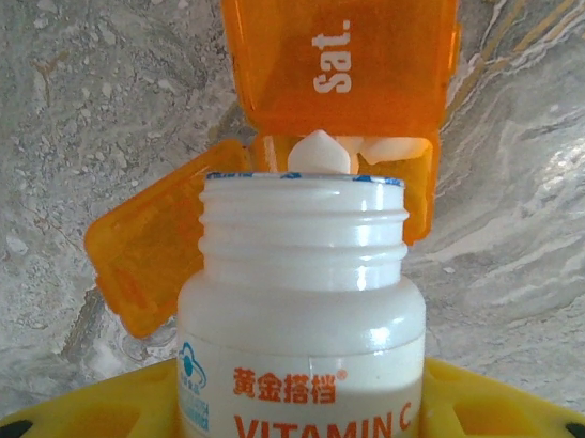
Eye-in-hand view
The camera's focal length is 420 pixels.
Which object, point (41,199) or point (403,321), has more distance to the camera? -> Point (41,199).
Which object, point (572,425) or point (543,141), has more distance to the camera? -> Point (543,141).
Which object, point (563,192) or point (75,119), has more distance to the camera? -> Point (75,119).
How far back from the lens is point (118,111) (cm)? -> 12.2 centimeters.
